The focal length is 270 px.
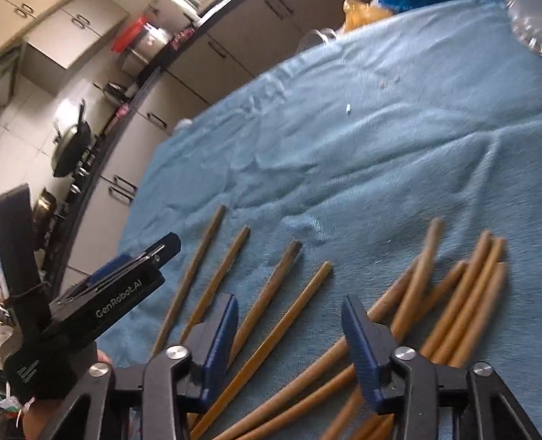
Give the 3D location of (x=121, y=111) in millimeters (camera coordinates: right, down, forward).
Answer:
(-783, -566, 1186)

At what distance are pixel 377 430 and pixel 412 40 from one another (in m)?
0.30

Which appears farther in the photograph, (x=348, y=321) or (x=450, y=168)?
(x=450, y=168)

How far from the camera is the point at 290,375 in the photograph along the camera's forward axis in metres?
0.14

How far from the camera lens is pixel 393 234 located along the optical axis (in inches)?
5.40

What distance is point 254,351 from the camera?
0.16 metres

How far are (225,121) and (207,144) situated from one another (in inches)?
1.53

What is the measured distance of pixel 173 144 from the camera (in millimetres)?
448

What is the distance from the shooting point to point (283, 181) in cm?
21.4

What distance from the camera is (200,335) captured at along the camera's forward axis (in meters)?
0.09

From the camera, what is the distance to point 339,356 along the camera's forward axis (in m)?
0.12

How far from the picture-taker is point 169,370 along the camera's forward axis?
6.8 cm

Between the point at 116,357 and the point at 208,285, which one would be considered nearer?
the point at 208,285

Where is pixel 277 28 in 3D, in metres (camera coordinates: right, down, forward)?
(0.017, -0.891, 1.037)

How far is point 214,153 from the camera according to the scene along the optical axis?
0.32 m

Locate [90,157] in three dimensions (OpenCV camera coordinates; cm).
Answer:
(-89.8, -31.5, 110.8)

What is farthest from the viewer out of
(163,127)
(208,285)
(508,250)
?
(163,127)

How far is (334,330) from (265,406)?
63 millimetres

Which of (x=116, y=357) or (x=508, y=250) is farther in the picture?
(x=116, y=357)

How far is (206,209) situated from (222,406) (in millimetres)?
183

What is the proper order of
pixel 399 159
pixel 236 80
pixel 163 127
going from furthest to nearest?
pixel 236 80, pixel 163 127, pixel 399 159

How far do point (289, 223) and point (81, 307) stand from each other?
144mm

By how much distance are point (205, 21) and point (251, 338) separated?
1393 millimetres
